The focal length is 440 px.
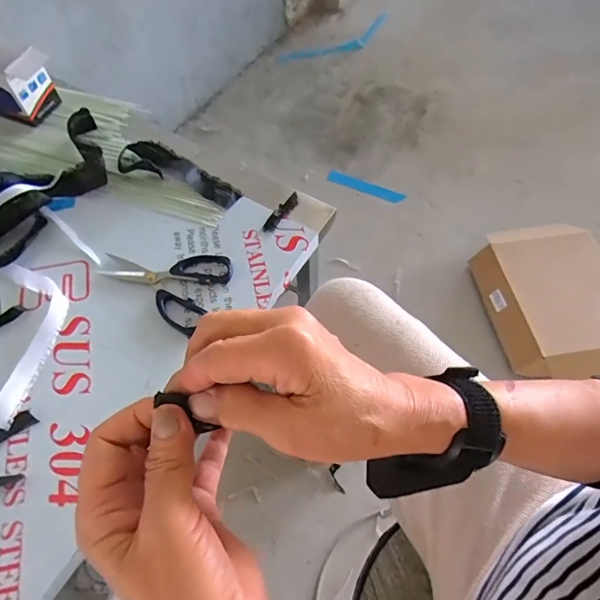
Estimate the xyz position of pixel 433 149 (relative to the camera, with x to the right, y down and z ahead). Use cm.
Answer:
(40.8, -45.9, 135.3)

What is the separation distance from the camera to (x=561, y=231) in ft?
3.493

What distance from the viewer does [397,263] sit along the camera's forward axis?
1191mm

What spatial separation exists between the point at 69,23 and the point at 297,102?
70.0cm

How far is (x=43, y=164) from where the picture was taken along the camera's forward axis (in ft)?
2.396

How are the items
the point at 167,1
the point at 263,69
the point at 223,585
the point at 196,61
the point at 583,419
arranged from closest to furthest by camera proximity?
the point at 223,585
the point at 583,419
the point at 167,1
the point at 196,61
the point at 263,69

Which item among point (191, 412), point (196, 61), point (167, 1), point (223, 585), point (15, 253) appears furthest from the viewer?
point (196, 61)

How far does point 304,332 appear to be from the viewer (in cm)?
22.1

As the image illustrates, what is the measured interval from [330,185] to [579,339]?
0.762m

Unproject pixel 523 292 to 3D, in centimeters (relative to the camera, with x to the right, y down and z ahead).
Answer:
(53.6, -1.7, 106.7)

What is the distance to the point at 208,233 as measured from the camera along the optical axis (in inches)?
26.04

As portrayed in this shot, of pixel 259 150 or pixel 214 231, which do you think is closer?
pixel 214 231

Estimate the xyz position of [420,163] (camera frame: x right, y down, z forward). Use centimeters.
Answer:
(36.6, -41.4, 135.1)

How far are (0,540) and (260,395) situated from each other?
0.429 metres

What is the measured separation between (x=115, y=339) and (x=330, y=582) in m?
0.606

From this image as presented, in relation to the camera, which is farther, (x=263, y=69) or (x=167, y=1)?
(x=263, y=69)

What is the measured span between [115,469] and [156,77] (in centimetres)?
129.4

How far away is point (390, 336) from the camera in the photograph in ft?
1.635

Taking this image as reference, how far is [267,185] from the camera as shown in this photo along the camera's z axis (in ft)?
2.413

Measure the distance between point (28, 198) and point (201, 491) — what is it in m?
0.571

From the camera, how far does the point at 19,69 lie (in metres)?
0.695

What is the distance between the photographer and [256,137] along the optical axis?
142.9 centimetres

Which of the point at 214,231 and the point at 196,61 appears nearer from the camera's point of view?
the point at 214,231
